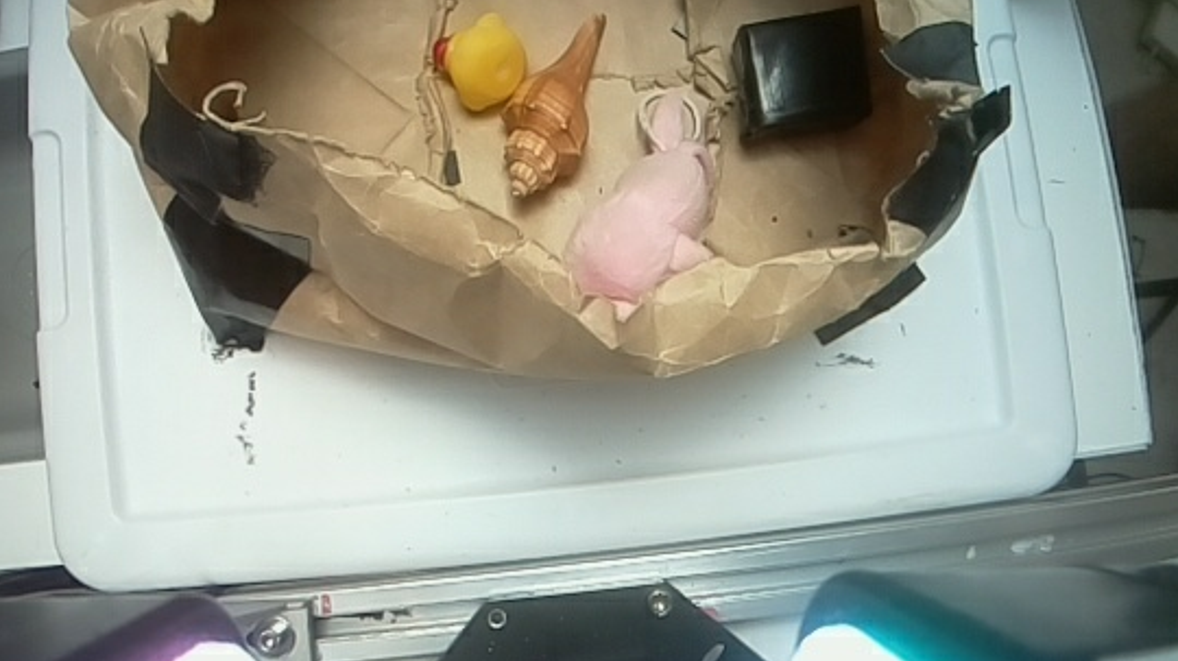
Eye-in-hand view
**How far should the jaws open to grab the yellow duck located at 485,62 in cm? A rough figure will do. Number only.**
3

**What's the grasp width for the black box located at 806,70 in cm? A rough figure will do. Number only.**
5

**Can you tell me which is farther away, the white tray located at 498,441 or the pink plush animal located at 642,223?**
white tray

